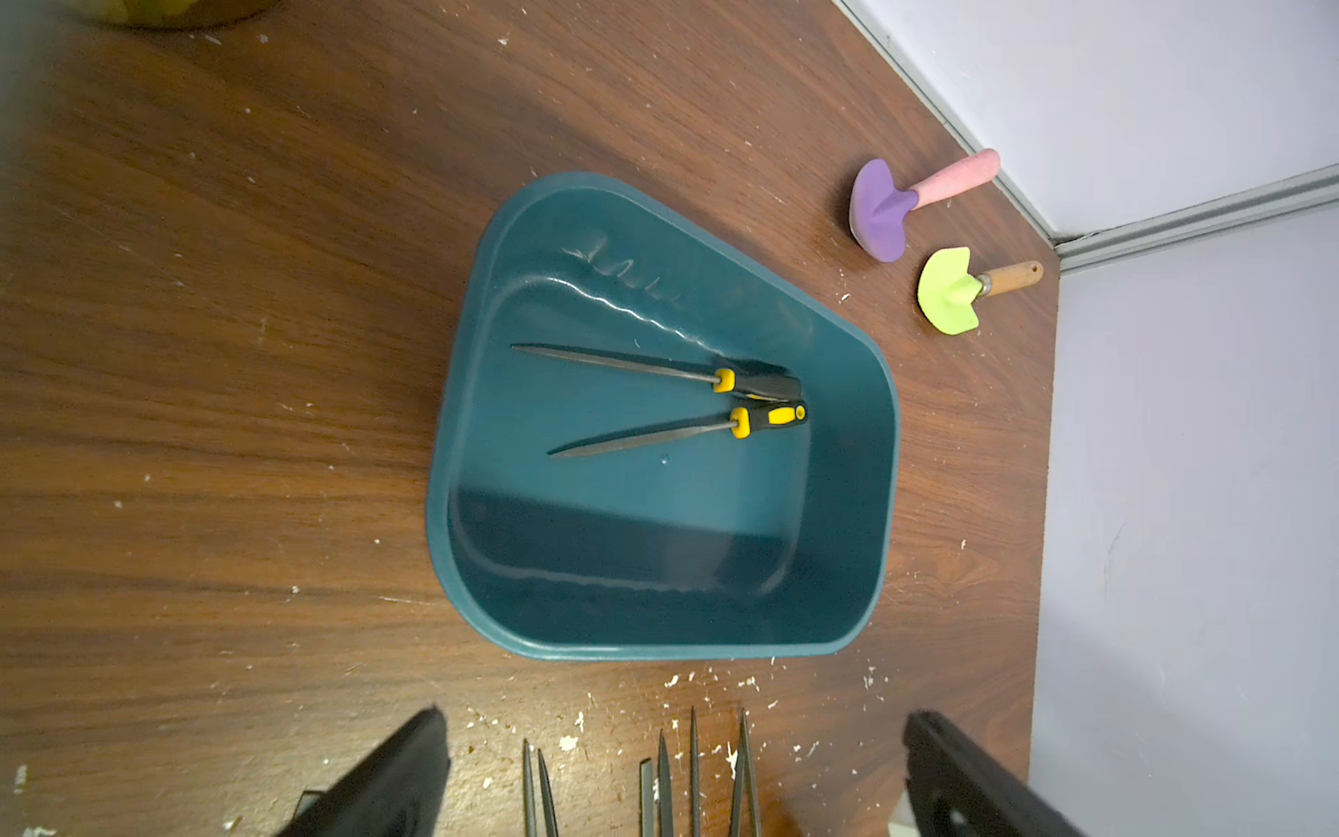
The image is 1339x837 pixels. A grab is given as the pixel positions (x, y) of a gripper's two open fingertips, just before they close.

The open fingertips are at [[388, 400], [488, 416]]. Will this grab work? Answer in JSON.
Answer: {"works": true}

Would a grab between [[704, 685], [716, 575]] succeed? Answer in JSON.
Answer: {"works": true}

